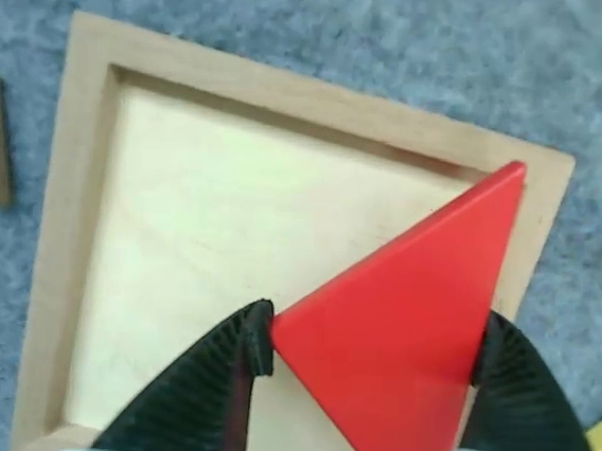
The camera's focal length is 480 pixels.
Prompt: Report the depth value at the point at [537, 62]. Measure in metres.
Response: 0.112m.

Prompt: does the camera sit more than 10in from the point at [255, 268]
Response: No.

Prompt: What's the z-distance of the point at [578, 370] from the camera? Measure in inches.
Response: 4.9in.

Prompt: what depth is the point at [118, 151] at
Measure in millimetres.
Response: 124mm.

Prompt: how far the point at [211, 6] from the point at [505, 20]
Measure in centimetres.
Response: 7.1cm.

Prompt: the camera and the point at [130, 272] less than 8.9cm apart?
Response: No.

